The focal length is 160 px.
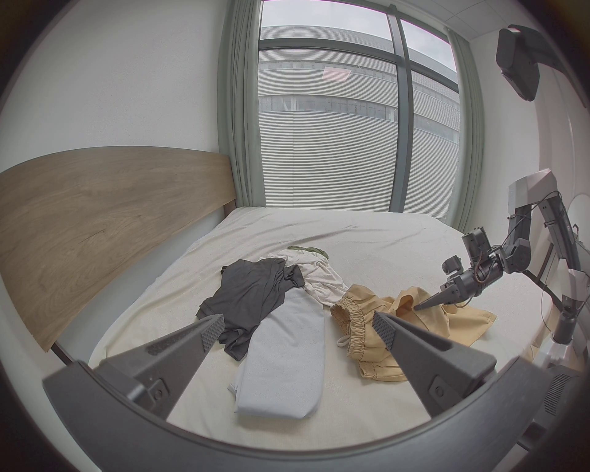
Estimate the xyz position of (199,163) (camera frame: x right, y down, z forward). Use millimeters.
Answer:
(-562, -434, 810)

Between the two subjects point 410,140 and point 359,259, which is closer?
point 359,259

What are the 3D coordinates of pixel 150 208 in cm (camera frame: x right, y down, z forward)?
(-55.0, -10.5, 47.7)

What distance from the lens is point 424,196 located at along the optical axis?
1.413 meters

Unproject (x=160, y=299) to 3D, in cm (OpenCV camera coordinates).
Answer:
(-40.0, 18.7, 36.8)

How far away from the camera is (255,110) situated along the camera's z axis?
1.049 metres

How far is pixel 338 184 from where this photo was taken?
1471mm

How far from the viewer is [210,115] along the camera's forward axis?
3.141 feet

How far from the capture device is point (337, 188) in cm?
148.6

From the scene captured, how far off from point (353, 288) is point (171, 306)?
0.501 m

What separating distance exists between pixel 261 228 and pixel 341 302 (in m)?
0.696

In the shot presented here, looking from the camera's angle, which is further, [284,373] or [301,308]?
[301,308]

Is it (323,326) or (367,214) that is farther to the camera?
(367,214)

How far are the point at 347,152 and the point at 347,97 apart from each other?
54.2 centimetres

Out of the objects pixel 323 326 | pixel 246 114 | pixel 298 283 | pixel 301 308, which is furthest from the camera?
pixel 246 114

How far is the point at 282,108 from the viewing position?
1.203 metres

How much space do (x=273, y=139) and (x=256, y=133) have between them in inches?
8.68

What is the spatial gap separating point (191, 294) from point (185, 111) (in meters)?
0.997

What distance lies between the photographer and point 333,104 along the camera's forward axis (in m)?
1.186

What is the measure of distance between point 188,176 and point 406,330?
961 millimetres

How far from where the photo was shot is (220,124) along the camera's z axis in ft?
3.598

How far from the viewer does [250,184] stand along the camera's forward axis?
131.0cm

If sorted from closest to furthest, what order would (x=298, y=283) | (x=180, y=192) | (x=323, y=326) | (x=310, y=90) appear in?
(x=323, y=326) → (x=298, y=283) → (x=180, y=192) → (x=310, y=90)
